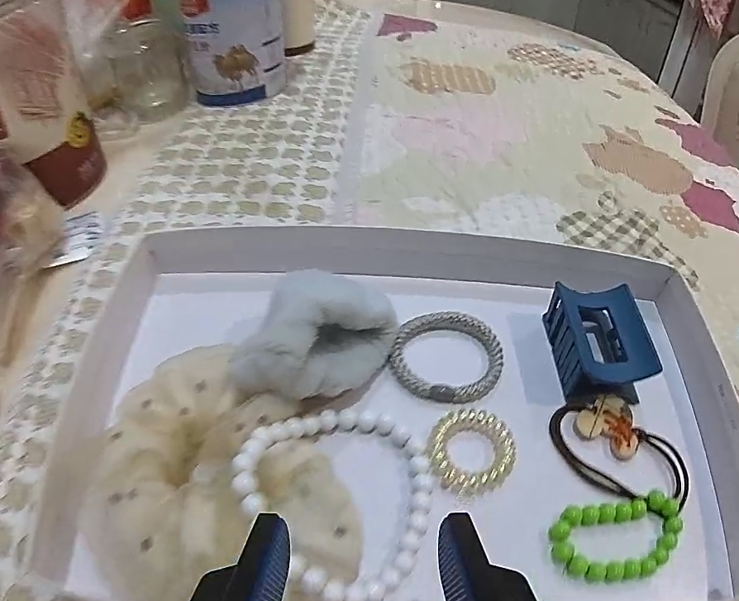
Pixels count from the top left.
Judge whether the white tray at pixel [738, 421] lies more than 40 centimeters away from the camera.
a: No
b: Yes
a
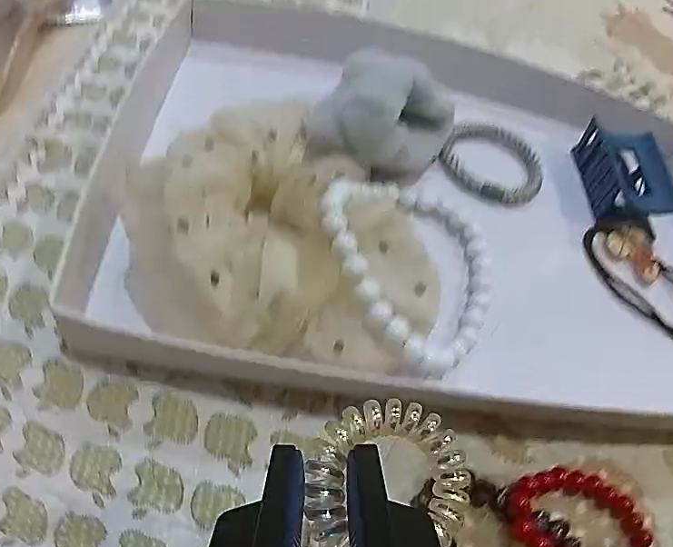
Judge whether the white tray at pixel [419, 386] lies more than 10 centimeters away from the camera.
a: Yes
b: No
a
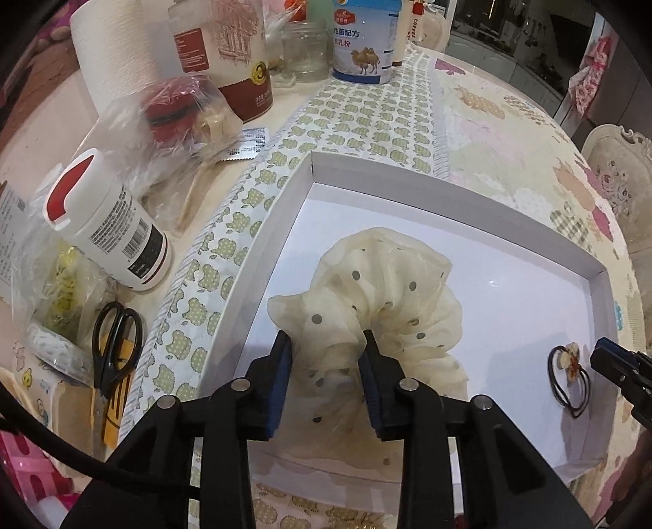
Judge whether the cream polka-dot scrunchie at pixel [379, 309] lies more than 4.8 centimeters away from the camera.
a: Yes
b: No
a
